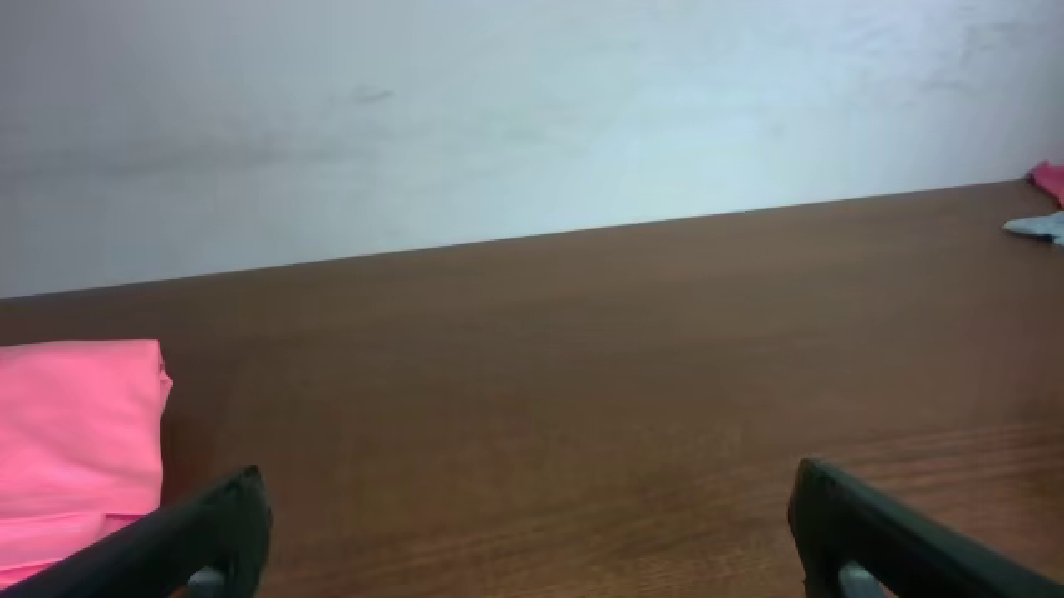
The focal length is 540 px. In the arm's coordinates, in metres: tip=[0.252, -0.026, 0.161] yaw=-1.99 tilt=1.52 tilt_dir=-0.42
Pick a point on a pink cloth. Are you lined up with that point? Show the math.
Pink cloth: pixel (83, 389)
Spot straight below the gripper: below the picture
Offset right in the picture ≈ -0.277 m
Offset up in the picture ≈ 0.187 m
Picture right, in the arm's axes = (cos(yaw), sin(yaw)) = (cos(-1.99), sin(-1.99)) = (-0.407, -0.913)
Picture up, in the arm's axes = (-sin(yaw), cos(yaw)) = (0.913, -0.407)
Move = offset right × picture right + offset up × picture up = -0.277 × (-0.407, -0.913) + 0.187 × (0.913, -0.407) = (0.283, 0.177) m
Target = tip + move = (0.252, -0.026) + (0.283, 0.177) = (0.535, 0.151) m
Length of the move = √(0.283² + 0.177²) = 0.334 m
Lined up (within 0.02 m)? 0.334 ≥ 0.02, so no
